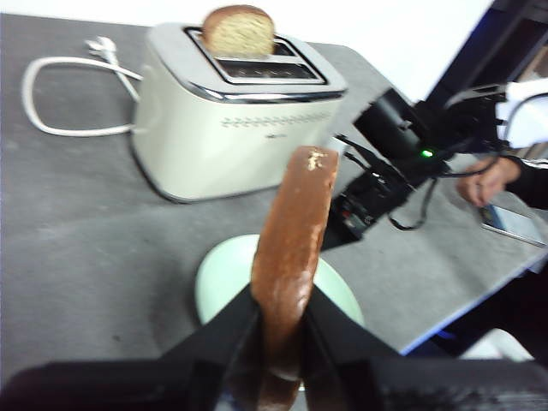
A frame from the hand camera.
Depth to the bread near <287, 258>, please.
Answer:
9.9 centimetres.
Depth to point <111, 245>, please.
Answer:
44.1 centimetres.
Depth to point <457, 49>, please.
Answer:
160.0 centimetres.
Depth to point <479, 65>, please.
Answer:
249.8 centimetres.
